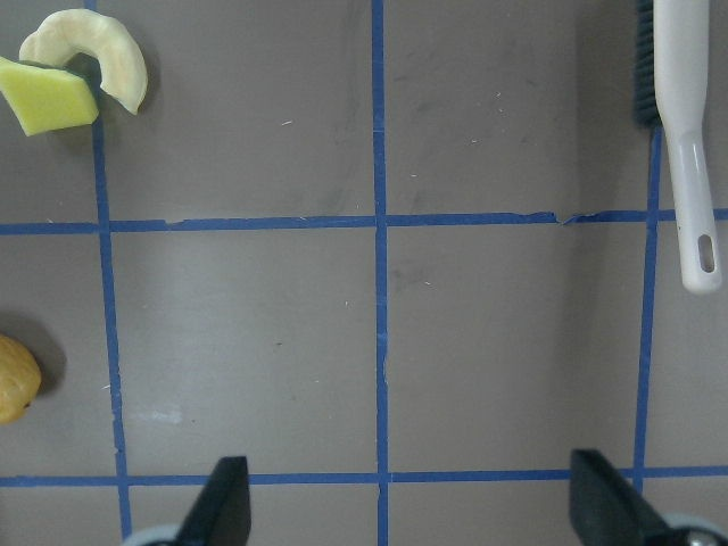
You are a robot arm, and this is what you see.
Which is the more distant of pixel [701, 422] and pixel [46, 83]? Answer in JSON.
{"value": "pixel [701, 422]"}
Depth reading at pixel [521, 54] (centimeters)? Answer in JSON.
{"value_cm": 44.3}
What's the depth to pixel [114, 41] (centimeters)? Answer in JSON.
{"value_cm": 42.2}
